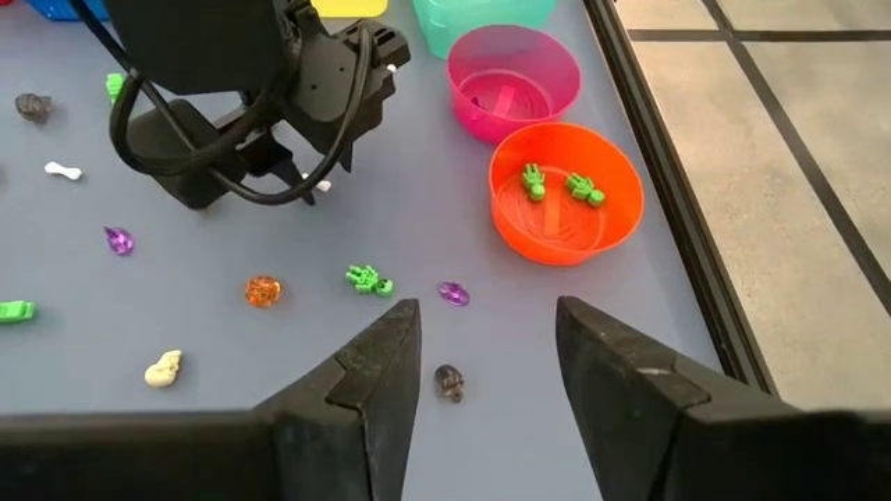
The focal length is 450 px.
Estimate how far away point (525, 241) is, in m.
0.33
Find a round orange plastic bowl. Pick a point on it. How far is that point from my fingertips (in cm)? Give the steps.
Where the fingertips would meet: at (488, 324), depth ~ 10.9 cm
Round orange plastic bowl: at (558, 230), depth ~ 36.8 cm
Ahead = object depth - fingertip depth = 36.8 - 10.9 = 25.9 cm
Right of the fingertips ~ 8.3 cm
Down from the fingertips ~ -3.3 cm
Total distance = sqrt(ahead**2 + right**2 + down**2) = sqrt(25.9**2 + 8.3**2 + (-3.3)**2) = 27.4 cm
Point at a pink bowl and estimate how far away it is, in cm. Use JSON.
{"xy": [515, 75], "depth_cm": 44.3}
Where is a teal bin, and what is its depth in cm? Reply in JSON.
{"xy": [443, 27], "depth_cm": 41.3}
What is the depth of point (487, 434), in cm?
29.5
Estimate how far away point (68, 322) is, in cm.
30.2
